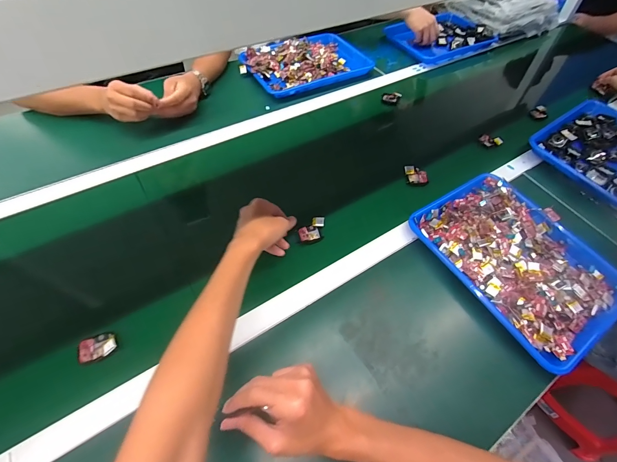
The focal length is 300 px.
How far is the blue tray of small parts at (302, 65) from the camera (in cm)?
85.4
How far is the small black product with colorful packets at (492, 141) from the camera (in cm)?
73.4
